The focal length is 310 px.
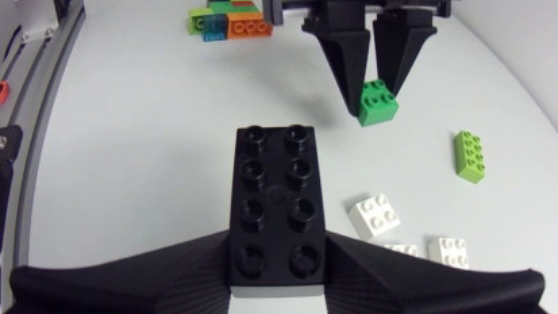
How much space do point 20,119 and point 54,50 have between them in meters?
0.113

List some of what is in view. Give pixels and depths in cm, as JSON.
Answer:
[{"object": "black brick", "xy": [274, 206], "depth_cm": 10.2}]

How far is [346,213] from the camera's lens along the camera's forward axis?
0.260m

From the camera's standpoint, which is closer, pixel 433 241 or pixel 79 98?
pixel 433 241

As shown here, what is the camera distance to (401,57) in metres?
0.217

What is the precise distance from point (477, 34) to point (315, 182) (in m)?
0.819

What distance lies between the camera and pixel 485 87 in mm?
470

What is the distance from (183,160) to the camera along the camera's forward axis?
10.28 inches

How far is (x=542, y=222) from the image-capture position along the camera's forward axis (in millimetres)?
298

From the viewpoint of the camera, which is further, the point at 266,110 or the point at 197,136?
the point at 266,110

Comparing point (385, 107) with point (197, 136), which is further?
point (197, 136)

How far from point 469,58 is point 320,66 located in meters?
0.384

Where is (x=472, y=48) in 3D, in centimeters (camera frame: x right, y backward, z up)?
(44.4, -57.5, 25.1)

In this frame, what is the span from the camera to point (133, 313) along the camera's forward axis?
0.113 feet

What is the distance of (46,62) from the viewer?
0.255 m

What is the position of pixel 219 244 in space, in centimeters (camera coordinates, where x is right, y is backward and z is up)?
(-1.7, -8.4, -2.5)

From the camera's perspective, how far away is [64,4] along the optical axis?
0.988 feet

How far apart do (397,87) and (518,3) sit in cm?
62.0
